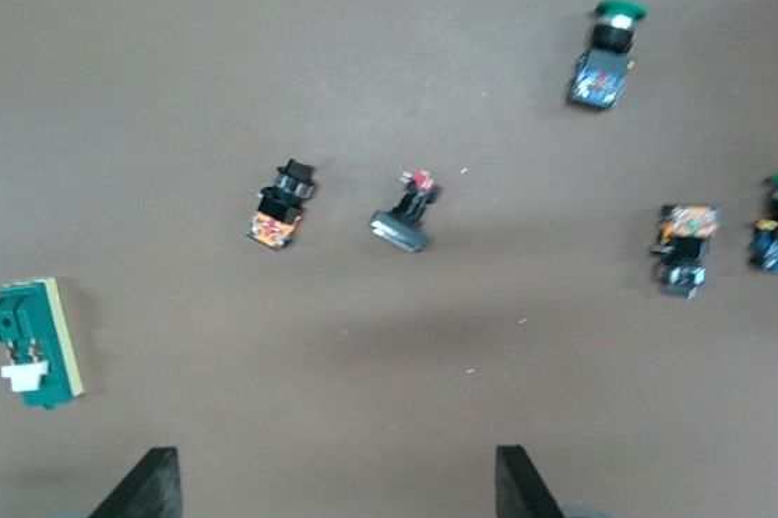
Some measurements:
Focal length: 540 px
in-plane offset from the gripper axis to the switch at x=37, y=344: 0.297 m left, then 0.049 m down
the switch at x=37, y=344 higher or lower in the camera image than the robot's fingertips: higher
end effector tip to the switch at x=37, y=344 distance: 0.446 m
